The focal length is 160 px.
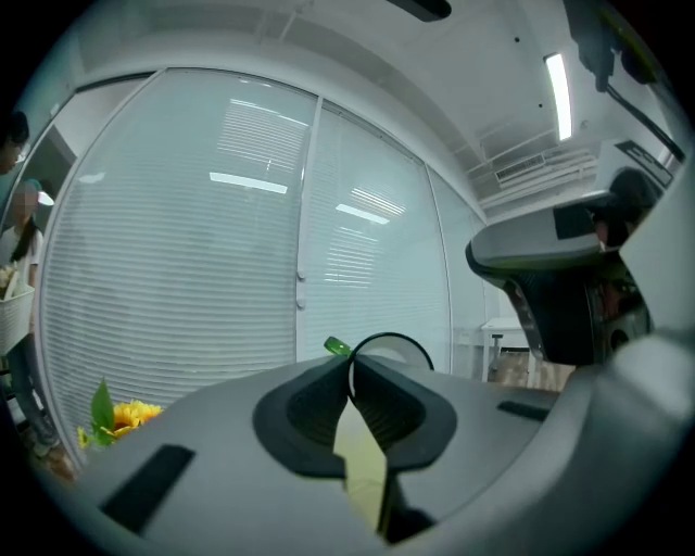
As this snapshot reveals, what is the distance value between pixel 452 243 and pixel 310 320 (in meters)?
1.19

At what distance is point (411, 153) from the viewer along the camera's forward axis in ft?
3.40

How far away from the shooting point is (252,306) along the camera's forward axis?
1.458 ft

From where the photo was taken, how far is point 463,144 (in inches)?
61.02

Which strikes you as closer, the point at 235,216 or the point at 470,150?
the point at 235,216

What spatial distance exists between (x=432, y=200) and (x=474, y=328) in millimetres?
1147

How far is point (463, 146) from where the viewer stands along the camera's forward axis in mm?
1562

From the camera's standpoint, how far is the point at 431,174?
1179mm

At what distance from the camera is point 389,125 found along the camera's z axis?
0.95 m

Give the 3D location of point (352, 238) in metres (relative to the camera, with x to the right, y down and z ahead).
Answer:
(0.018, -0.152, 0.671)

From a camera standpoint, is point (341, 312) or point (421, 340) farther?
point (421, 340)

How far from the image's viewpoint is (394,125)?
1001mm

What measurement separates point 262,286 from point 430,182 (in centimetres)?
135.6

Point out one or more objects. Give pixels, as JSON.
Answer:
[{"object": "green handle", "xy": [338, 348]}]

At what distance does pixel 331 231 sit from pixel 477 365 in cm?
178.3

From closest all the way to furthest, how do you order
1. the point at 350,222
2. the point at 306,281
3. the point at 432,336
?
the point at 306,281
the point at 350,222
the point at 432,336

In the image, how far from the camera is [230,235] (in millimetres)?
429

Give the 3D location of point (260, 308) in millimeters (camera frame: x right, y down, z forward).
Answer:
(-265, 103, 456)
